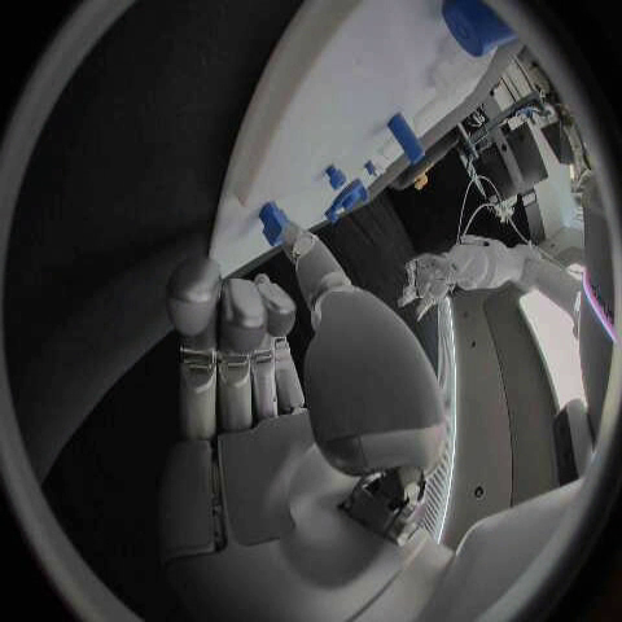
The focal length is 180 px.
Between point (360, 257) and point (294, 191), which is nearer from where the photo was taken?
point (294, 191)

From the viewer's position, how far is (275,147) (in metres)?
0.064

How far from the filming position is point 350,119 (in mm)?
77

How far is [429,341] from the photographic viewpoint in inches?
69.24

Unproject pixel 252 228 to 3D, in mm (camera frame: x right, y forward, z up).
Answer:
(-50, 150, 61)

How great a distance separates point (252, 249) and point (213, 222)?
0.091m

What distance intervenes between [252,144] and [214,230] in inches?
2.46

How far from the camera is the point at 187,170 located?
59mm

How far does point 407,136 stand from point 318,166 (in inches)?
3.20

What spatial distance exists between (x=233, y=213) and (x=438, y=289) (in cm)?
44.2

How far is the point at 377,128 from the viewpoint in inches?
4.21

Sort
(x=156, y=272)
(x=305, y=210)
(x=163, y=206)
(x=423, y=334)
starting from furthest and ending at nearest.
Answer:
(x=423, y=334), (x=305, y=210), (x=156, y=272), (x=163, y=206)

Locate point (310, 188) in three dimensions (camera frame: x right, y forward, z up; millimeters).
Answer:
(3, 135, 84)

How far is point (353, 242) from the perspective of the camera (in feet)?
4.352

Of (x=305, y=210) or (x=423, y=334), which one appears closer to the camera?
(x=305, y=210)

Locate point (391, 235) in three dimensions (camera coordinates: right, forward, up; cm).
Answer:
(103.8, 189.6, 74.0)

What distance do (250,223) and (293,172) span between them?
61 millimetres

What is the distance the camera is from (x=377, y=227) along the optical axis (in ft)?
5.612

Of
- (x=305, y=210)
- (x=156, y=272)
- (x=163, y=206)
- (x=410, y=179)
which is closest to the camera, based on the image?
(x=163, y=206)

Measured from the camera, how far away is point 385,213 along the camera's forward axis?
202.0 cm

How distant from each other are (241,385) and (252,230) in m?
0.114

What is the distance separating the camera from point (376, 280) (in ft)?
4.488

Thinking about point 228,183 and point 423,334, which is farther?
point 423,334
